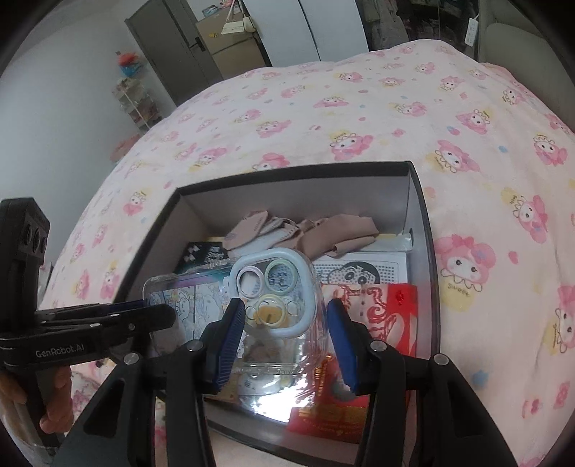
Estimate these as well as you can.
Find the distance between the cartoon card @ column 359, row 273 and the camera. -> 19.9 centimeters
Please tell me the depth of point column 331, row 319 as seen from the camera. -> 10.3 centimeters
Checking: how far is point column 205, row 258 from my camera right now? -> 27.4 centimeters
